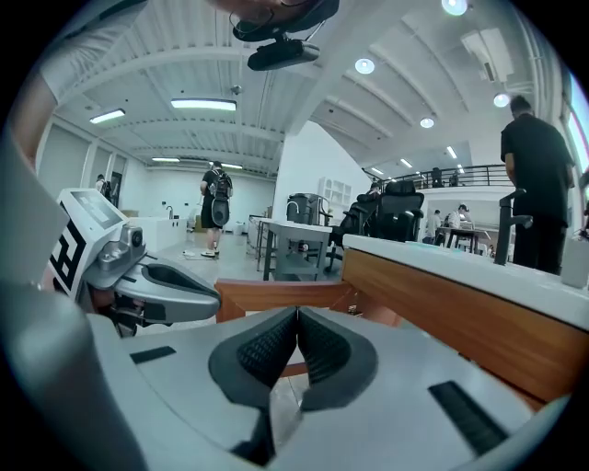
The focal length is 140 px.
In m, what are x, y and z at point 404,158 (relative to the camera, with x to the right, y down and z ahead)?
(6.291, -4.610, 6.264)

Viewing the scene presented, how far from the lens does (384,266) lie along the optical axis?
0.221 metres

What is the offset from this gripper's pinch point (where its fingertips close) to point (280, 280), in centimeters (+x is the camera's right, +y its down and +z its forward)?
(-12.3, 28.7, 97.1)

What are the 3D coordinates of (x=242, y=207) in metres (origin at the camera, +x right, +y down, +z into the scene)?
(-2.245, -1.253, 5.497)

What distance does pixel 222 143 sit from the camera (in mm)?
3581

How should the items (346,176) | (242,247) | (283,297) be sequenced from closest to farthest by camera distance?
(283,297), (242,247), (346,176)

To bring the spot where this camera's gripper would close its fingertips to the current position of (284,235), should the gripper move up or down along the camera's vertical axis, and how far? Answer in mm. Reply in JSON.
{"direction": "up", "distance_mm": 65}

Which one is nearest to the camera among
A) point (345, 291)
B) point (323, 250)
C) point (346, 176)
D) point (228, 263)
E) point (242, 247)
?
point (345, 291)

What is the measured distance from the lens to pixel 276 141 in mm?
3086

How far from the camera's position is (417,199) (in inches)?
47.57

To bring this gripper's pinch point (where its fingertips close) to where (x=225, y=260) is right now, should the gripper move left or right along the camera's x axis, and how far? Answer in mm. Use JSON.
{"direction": "left", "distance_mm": 1312}

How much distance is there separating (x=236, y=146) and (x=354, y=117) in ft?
19.057

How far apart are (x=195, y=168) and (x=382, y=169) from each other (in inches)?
427.74

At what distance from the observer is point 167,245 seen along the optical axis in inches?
94.56

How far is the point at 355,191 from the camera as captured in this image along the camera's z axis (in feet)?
14.246

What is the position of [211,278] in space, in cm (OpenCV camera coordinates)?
(-113.0, 54.0, 163.8)

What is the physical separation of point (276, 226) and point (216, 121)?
137.45 inches

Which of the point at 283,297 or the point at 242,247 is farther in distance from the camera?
the point at 242,247

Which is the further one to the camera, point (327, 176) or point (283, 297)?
point (327, 176)

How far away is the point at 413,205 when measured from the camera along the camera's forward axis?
1.232 meters

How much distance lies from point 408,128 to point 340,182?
6.107m

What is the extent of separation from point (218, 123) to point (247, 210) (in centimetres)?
344.2

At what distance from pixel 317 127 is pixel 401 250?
4888 millimetres

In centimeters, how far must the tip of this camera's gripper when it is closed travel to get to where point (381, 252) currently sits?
20.6

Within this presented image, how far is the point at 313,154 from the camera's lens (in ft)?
11.793

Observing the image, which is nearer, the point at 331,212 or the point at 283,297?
the point at 283,297

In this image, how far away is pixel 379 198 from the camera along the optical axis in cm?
159.9
